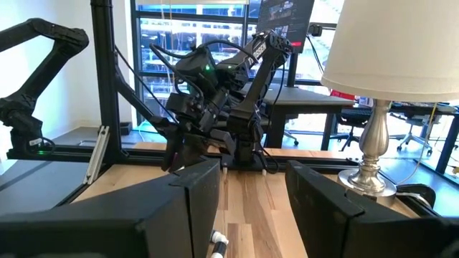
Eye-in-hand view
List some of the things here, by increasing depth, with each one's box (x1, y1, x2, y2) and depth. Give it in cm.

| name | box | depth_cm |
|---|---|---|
| table lamp | [321, 0, 459, 204] | 38.9 |
| gray desk | [0, 161, 88, 216] | 51.5 |
| black computer mouse | [397, 183, 436, 207] | 52.3 |
| gray desk | [241, 83, 354, 150] | 95.4 |
| black monitor | [257, 0, 314, 53] | 105.1 |
| black office chair | [331, 108, 372, 151] | 284.7 |
| black office chair | [390, 113, 440, 156] | 307.8 |

